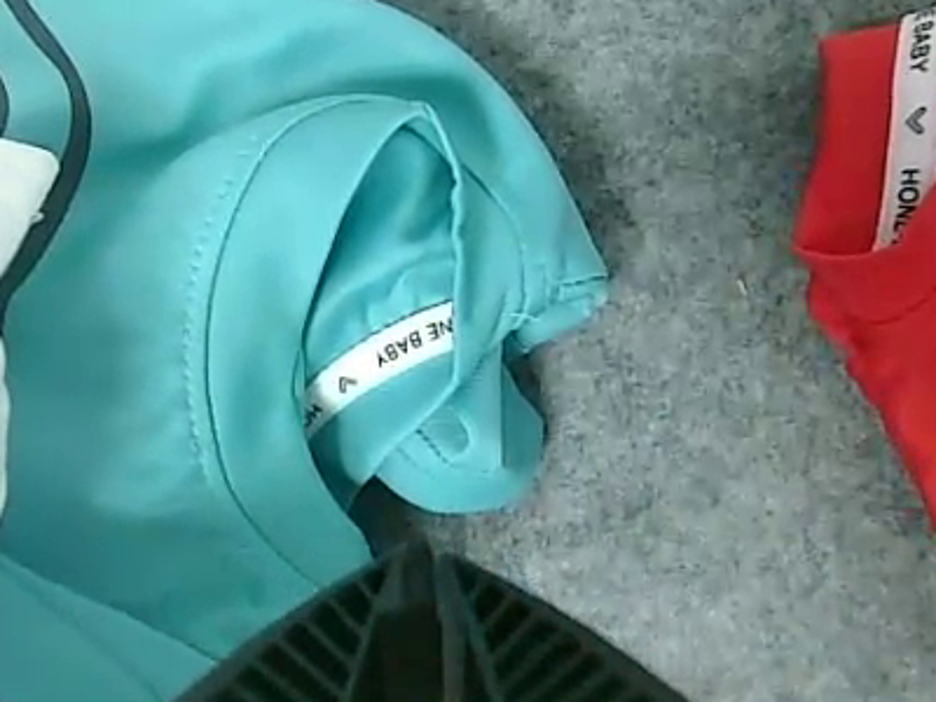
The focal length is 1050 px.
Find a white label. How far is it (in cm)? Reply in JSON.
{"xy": [925, 43], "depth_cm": 22.0}
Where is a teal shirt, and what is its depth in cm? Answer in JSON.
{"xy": [296, 174], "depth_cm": 21.0}
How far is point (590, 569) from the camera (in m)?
0.25
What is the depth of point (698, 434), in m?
0.24
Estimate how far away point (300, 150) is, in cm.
21.0
